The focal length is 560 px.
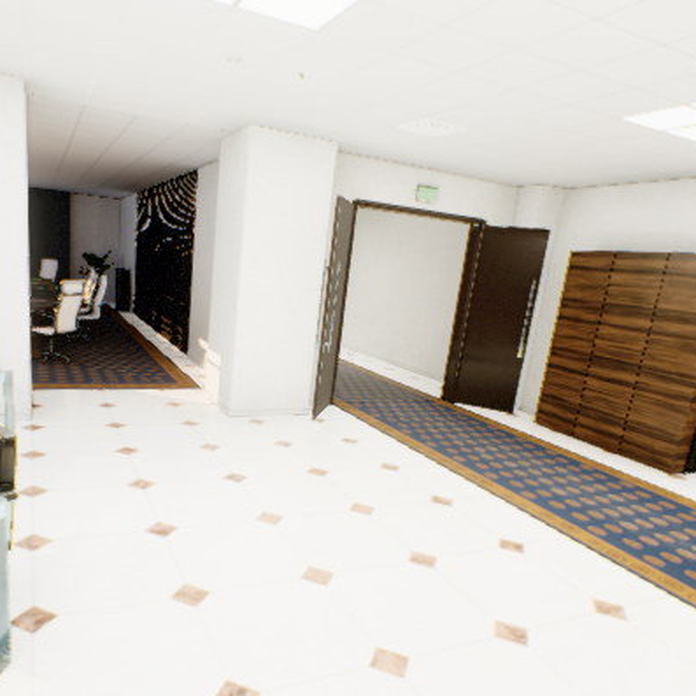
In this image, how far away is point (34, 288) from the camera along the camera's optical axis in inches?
411

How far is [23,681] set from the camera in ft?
6.56

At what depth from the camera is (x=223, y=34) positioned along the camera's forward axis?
11.5 feet

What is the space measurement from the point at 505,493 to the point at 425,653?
2.47 meters

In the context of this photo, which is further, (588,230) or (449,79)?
(588,230)

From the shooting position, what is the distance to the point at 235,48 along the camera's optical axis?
3.71 metres

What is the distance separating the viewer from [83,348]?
8.99 m

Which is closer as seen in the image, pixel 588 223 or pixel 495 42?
pixel 495 42

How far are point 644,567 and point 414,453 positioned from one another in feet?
7.51

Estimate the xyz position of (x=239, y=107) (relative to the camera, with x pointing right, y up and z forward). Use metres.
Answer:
(-0.99, 2.09, 5.13)

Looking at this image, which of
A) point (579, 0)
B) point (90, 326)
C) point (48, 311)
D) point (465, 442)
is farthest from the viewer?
point (48, 311)

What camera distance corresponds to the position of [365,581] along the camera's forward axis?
315 centimetres

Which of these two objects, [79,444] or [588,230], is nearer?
[79,444]

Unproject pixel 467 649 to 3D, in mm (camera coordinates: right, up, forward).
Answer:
(572, -1482, 2674)

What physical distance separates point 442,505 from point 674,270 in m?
3.71

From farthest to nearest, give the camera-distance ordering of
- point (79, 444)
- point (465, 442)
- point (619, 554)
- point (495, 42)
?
1. point (465, 442)
2. point (79, 444)
3. point (619, 554)
4. point (495, 42)

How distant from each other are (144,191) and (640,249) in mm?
10450

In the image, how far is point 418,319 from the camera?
1054cm

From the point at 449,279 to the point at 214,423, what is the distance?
544cm

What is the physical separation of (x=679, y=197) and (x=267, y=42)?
5.11m

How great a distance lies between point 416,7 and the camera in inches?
119

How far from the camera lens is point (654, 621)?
3.20m

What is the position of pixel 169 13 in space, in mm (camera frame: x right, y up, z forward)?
(-1016, 1837, 3241)
